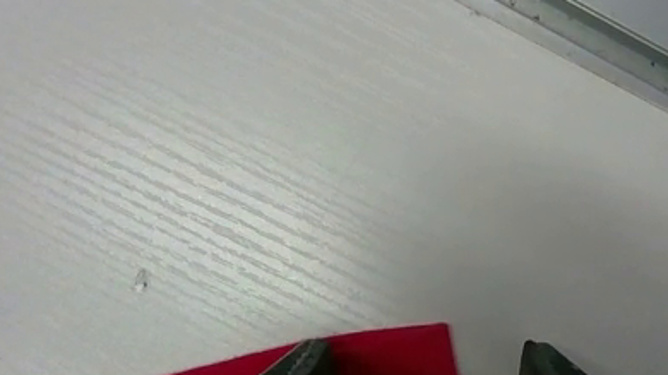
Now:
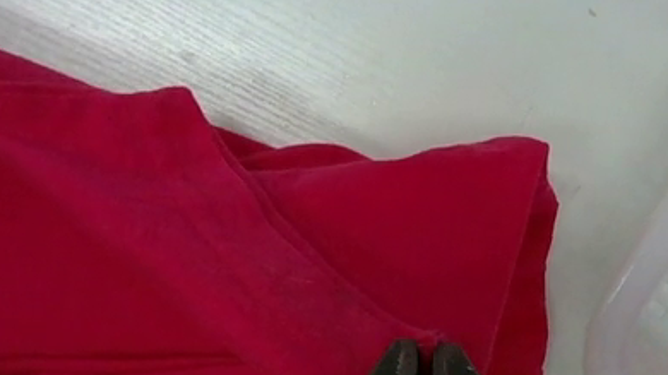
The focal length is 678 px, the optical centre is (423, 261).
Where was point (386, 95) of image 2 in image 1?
out of view
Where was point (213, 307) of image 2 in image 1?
out of view
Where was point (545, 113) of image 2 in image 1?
out of view
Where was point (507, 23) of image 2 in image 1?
out of view
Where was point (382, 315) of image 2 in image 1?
out of view
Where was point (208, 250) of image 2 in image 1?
out of view
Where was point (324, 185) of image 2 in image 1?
out of view
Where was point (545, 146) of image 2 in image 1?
out of view
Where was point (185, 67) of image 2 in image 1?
out of view
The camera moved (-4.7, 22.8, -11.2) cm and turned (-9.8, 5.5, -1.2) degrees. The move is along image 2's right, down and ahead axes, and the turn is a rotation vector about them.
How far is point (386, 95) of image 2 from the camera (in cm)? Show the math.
In image 1: out of view, so can't triangulate
Depth ~ 28.4 cm
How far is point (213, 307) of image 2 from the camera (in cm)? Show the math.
In image 1: out of view, so can't triangulate
Depth ~ 22.6 cm
